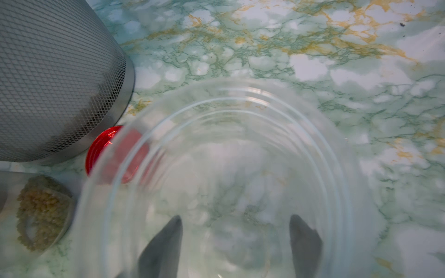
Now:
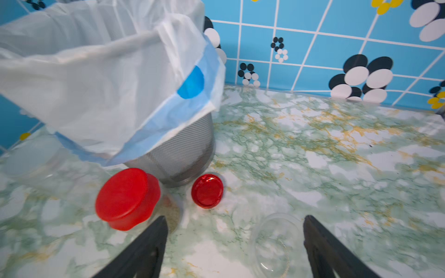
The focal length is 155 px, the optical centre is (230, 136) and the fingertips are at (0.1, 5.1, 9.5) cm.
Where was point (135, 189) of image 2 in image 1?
out of view
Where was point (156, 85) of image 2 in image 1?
out of view
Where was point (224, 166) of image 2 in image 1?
[149, 109]
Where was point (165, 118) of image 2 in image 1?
out of view
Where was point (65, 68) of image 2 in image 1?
out of view
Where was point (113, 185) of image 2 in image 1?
out of view
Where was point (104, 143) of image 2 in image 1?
out of view
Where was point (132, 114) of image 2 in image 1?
out of view
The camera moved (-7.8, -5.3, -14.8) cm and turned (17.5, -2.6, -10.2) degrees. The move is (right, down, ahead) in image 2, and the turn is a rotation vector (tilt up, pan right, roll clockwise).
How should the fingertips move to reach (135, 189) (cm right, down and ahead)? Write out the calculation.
Same point in image 1: out of view, so can't triangulate
Depth by eye ≈ 20.1 cm
Right of the camera ≈ -12.5 cm
Down from the camera ≈ 6.5 cm
Offset = (right, down, depth) - fingertips = (-12.5, 6.5, 20.1) - (0.1, 5.1, 9.5) = (-12.6, 1.4, 10.6) cm
Would closing now pinch that exact spot? no
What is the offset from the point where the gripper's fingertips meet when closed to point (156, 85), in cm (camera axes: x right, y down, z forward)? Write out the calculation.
Same point in image 1: out of view, so can't triangulate
Depth by eye ≈ 15.3 cm
Right of the camera ≈ -7.4 cm
Down from the camera ≈ -4.7 cm
Offset = (right, down, depth) - fingertips = (-7.4, -4.7, 15.3) - (0.1, 5.1, 9.5) = (-7.5, -9.8, 5.8) cm
Would closing now pinch that exact spot? no
